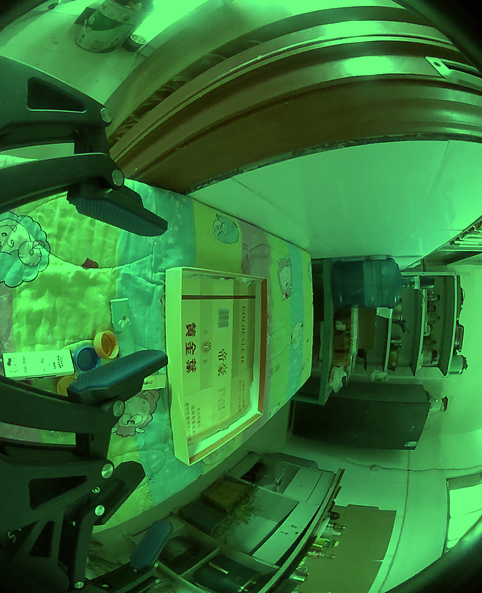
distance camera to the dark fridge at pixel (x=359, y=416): 1638 mm
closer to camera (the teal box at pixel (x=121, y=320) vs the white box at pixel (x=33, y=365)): The white box
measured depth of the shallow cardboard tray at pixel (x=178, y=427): 282 mm
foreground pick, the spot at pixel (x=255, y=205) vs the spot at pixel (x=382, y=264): The spot at pixel (x=255, y=205)
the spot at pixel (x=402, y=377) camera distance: 1590 mm
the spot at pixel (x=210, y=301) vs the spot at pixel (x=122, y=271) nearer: The spot at pixel (x=122, y=271)
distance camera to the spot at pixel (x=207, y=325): 357 mm
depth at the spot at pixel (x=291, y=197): 353 mm
